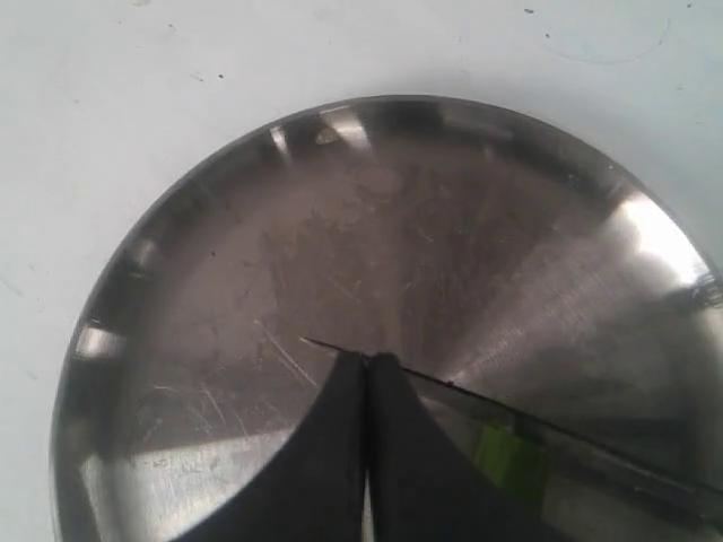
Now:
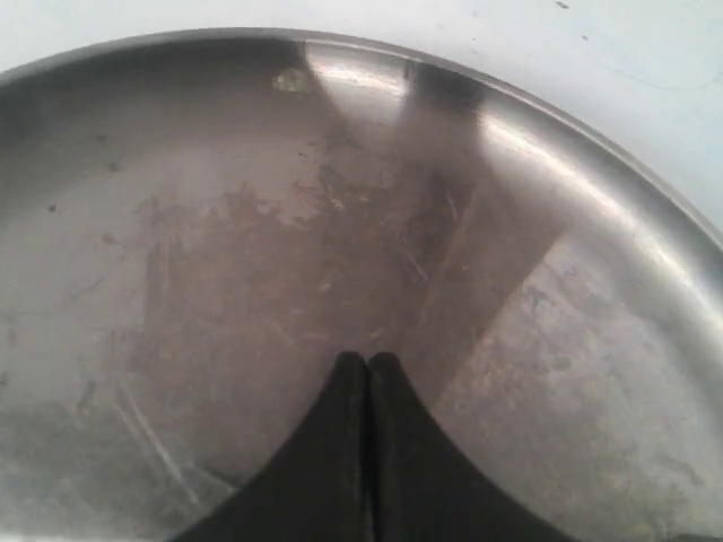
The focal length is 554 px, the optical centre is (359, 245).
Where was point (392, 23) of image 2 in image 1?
[399, 68]
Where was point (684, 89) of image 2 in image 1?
[625, 65]
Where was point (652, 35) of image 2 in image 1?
[600, 23]
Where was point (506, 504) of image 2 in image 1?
on the gripper
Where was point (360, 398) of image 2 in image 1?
on the gripper
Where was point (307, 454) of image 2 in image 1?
on the gripper
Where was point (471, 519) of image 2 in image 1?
on the gripper
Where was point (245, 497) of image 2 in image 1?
on the gripper
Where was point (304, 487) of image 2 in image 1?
on the gripper
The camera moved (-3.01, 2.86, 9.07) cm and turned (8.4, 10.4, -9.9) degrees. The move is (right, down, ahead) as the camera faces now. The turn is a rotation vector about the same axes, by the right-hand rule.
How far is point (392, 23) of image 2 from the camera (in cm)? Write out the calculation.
In image 1: (399, 68)
Lens distortion: small
With the camera's turn undone = (399, 68) rotated by (-8.4, -10.4, 9.9) degrees = (321, 155)
Disparity in y = 155 - 23 = 132 px
Pixels from centre = 155 - 245 = -90 px
Depth = (focal length * move down - pixels from centre * move ahead) / disparity = (554 * 2.86 - (-90) * 9.07) / 132 = (1584.44 - (-816.3)) / 132 = 2400.74 / 132 = 18.2 cm
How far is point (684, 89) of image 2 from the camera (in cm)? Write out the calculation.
In image 1: (625, 65)
Lens distortion: small
With the camera's turn undone = (625, 65) rotated by (-8.4, -10.4, 9.9) degrees = (522, 195)
Disparity in x = 522 - 684 = -162 px
Pixels from centre = 522 - 359 = 163 px
Depth = (focal length * move right - pixels from centre * move ahead) / disparity = (554 * (-3.01) - 163 * 9.07) / (-162) = (-1667.54 - 1478.41) / (-162) = -3145.95 / (-162) = 19.4 cm
